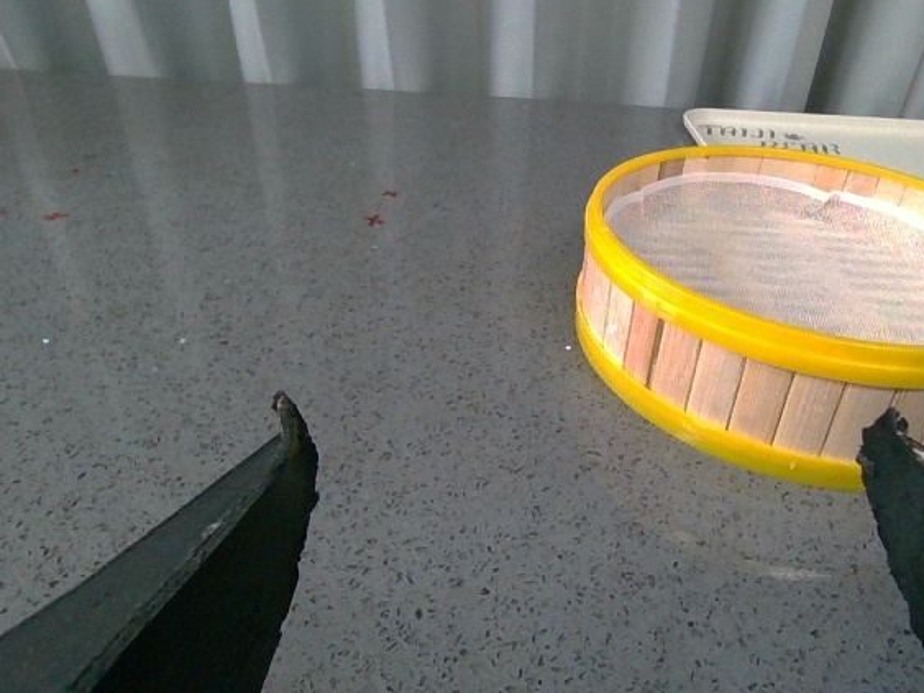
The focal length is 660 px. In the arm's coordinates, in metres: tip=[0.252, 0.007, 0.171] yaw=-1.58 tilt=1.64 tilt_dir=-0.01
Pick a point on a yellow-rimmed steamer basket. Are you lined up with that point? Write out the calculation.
Yellow-rimmed steamer basket: at (821, 258)
Spot straight below the gripper: below the image
Offset right in the image ≈ 0.161 m
Offset up in the image ≈ 0.260 m
Image right, in the arm's axes = (cos(yaw), sin(yaw)) = (cos(-1.58), sin(-1.58)) = (-0.009, -1.000)
Image up, in the arm's axes = (-sin(yaw), cos(yaw)) = (1.000, -0.009)
Move = offset right × image right + offset up × image up = 0.161 × (-0.009, -1.000) + 0.260 × (1.000, -0.009) = (0.259, -0.163) m
Target = tip + move = (0.252, 0.007) + (0.259, -0.163) = (0.511, -0.156) m
Distance to move = √(0.259² + (-0.163)²) = 0.306 m
Lined up (within 0.02 m)? 0.306 ≥ 0.02, so no
